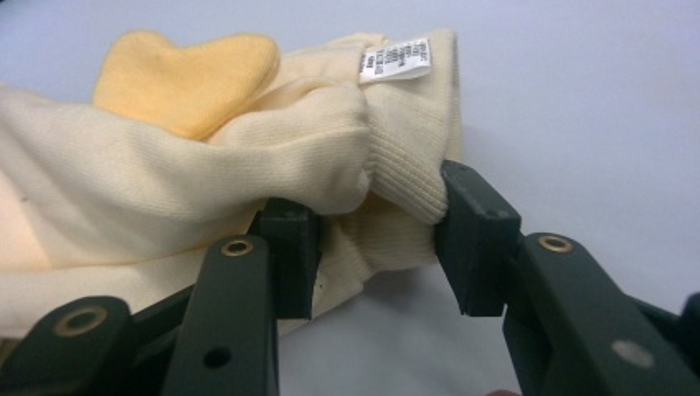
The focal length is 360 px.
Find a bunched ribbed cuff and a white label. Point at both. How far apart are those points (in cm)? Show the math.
Bunched ribbed cuff: at (405, 157), depth: about 8.8 cm
White label: at (397, 60), depth: about 10.9 cm
Offset across the image: about 3.2 cm
Depth offset = 10.9 - 8.8 = 2.1 cm
Total distance = sqrt(offset across the image^2 + depth offset^2) = sqrt(3.2^2 + 2.1^2) = 3.8 cm
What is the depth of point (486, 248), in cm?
7.6
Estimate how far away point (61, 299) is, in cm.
10.2
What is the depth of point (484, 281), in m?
0.08
